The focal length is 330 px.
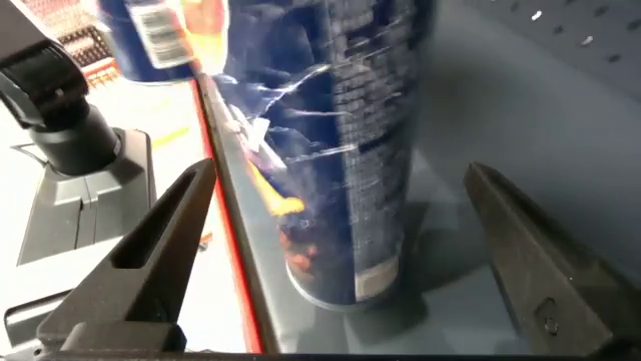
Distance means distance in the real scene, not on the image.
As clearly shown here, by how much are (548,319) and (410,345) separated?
3.76 inches

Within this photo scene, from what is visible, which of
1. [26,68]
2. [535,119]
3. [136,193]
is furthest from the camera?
[136,193]

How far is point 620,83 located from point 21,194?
26.53 inches

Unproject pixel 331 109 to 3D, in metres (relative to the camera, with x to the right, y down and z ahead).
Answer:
(0.003, -0.017, 0.079)

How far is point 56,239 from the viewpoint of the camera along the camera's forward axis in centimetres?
39.3

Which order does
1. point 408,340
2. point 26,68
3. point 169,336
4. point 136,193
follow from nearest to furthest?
1. point 169,336
2. point 408,340
3. point 26,68
4. point 136,193

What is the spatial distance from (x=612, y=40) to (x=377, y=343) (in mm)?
264

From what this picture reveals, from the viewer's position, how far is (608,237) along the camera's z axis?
0.177 meters

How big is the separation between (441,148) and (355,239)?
0.141m

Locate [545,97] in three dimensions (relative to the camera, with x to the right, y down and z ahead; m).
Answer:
(0.169, -0.061, 0.242)

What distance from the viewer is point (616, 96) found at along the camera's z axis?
0.231 meters

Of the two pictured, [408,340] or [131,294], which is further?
[408,340]

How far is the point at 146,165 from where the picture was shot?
0.475 metres

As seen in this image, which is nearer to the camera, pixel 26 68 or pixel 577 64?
pixel 577 64

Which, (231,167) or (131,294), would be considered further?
(231,167)

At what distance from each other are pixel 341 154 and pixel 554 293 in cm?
6.1

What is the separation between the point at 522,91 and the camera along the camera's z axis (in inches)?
9.83

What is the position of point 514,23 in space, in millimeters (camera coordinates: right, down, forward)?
(179, -143, 297)

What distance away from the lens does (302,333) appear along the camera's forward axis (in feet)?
0.559

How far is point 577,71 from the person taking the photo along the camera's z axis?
0.255 m

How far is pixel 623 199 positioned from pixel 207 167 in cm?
22.7

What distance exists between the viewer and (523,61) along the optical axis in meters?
0.272

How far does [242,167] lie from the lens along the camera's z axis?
0.803 ft
